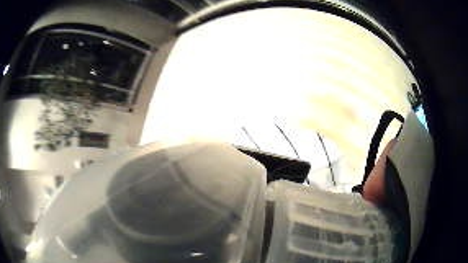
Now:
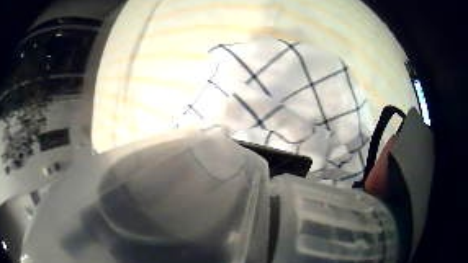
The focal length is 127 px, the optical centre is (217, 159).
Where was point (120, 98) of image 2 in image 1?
[170, 131]
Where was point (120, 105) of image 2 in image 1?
[170, 136]
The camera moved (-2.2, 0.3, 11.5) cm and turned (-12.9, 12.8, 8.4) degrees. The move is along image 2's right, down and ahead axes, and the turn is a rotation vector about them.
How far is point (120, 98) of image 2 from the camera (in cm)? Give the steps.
Match in image 1: (170, 131)
Lens distortion: too large to triangulate
Depth ≈ 31.8 cm
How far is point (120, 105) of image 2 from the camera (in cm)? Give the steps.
Match in image 1: (170, 136)
Lens distortion: too large to triangulate
Depth ≈ 32.3 cm
